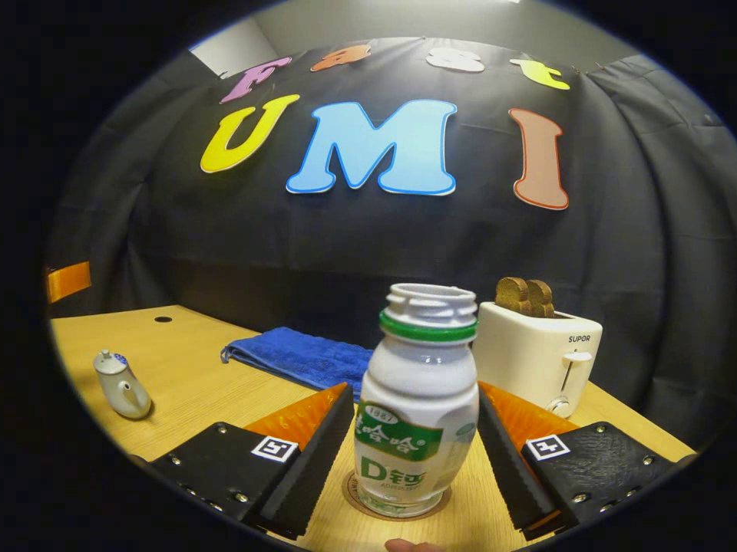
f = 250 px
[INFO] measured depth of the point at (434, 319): 4 in
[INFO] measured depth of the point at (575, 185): 14 in
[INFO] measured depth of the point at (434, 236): 17 in
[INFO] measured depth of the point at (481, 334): 14 in
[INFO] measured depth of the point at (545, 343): 8 in
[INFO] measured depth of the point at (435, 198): 17 in
